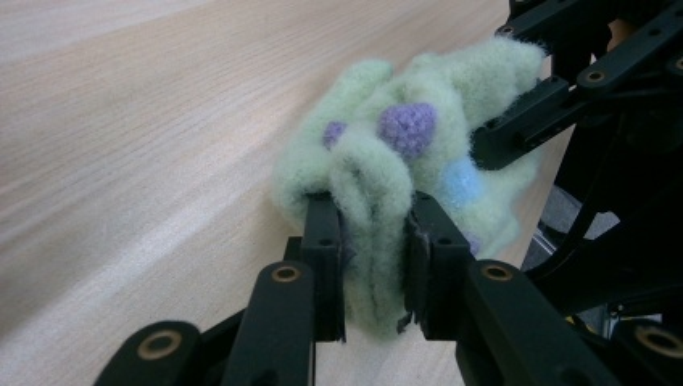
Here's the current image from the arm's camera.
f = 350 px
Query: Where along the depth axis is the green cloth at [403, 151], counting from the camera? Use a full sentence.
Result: The image puts the green cloth at [403, 151] at a depth of 84 mm.
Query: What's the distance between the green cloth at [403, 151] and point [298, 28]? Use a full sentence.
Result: In the real scene, the green cloth at [403, 151] and point [298, 28] are separated by 125 mm, point to point.
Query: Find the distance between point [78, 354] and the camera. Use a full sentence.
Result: In camera coordinates, point [78, 354] has a depth of 87 mm.
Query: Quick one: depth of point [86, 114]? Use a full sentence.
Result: The camera sees point [86, 114] at a depth of 114 mm.
